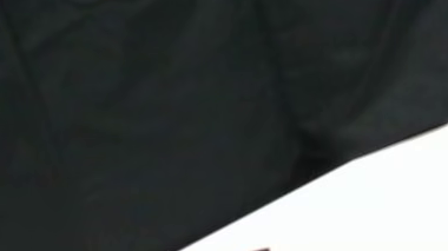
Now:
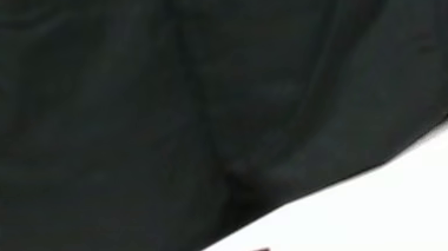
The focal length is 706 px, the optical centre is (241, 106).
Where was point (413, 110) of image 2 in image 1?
out of view
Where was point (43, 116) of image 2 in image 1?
[144, 76]
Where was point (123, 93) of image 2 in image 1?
[210, 58]
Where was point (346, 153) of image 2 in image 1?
[409, 114]
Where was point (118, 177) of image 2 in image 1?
[206, 131]
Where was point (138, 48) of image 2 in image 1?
[223, 19]
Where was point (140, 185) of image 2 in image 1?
[225, 139]
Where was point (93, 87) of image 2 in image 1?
[186, 52]
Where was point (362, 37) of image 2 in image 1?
[425, 7]
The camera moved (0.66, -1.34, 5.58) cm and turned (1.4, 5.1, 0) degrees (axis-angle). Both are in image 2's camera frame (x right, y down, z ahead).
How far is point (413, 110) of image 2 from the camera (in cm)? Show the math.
In image 1: out of view, so can't triangulate
Depth by eye: about 50.7 cm
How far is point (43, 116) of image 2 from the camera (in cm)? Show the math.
In image 1: (144, 76)
Lens distortion: small
Without the rotation = (144, 76) rotated by (-1.4, -5.1, 0) degrees = (79, 93)
Disparity in x = 79 - 43 = 36 px
Pixels from centre = 79 - 241 = -162 px
Depth = (focal length * move right - pixels from centre * move ahead) / disparity = (706 * 0.66 - (-162) * 5.58) / 36 = (465.96 - (-903.96)) / 36 = 1369.92 / 36 = 38.1 cm
